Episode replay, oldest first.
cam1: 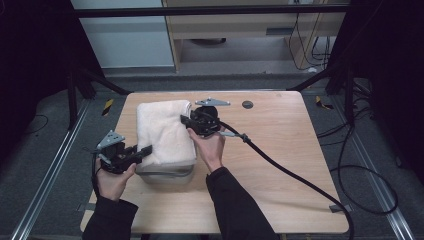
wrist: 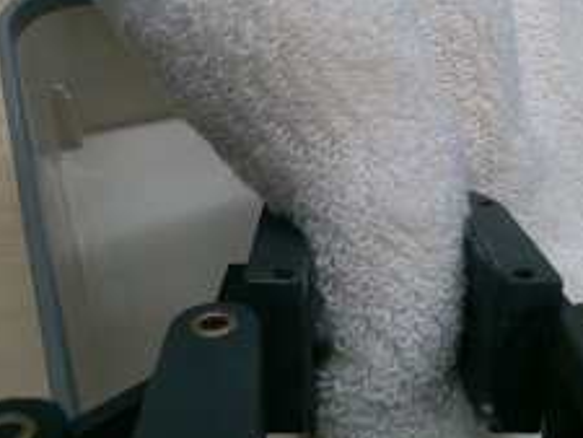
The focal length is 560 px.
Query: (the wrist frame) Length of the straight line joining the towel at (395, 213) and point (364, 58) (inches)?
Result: 0.9 in.
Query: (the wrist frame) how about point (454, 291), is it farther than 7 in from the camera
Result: No.
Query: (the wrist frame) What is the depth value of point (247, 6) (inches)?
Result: 2.9 in.
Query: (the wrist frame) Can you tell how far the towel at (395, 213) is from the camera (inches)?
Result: 3.2 in.
